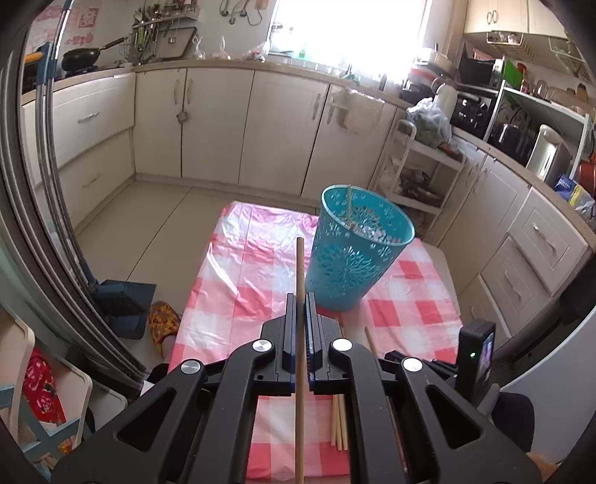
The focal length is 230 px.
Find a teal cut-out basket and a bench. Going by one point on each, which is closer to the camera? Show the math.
Teal cut-out basket: at (354, 260), depth: about 26.9 cm
Bench: at (238, 298), depth: about 32.8 cm
Depths: 26.9 < 32.8
Answer: teal cut-out basket
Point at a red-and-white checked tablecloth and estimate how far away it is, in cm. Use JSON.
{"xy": [406, 309], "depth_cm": 37.7}
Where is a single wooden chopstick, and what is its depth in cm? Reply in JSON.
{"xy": [300, 268], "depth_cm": 14.1}
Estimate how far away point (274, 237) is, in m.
0.450
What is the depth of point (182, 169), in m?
1.219
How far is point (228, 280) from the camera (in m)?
0.346
